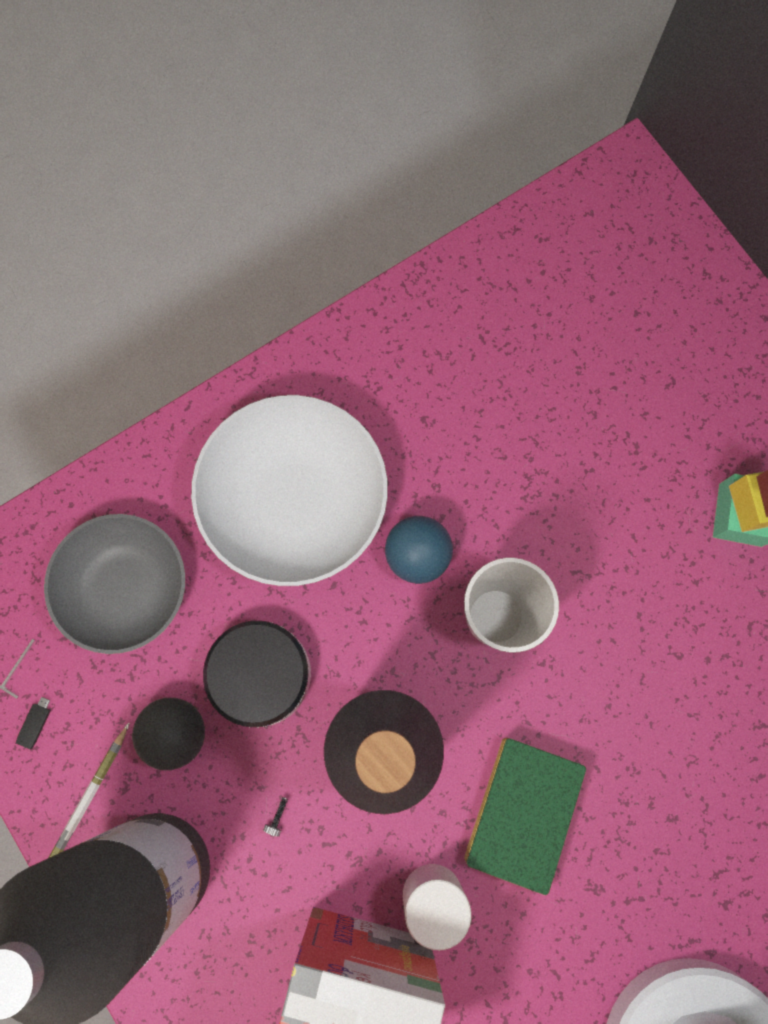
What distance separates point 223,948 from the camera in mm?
728

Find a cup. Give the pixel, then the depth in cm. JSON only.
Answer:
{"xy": [511, 605], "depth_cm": 78.1}

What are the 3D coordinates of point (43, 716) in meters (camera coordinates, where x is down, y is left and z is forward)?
(0.168, 0.280, 0.757)

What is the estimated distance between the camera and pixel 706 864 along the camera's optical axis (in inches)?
29.26

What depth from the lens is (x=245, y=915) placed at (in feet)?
2.404

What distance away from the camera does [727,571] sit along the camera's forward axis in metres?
0.793

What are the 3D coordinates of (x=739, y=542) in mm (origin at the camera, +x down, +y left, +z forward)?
(26, -307, 797)

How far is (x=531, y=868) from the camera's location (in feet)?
2.348

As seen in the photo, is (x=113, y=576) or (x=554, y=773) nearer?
(x=554, y=773)

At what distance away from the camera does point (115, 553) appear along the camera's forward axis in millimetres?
788

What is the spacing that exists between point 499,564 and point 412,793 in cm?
20.6

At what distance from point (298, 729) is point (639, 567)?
0.320m

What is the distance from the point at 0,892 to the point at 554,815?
40.7 centimetres

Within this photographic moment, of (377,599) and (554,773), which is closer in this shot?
(554,773)

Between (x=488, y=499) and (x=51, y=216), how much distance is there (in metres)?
1.203

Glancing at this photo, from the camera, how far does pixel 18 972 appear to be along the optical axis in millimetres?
436

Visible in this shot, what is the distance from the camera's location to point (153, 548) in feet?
2.564
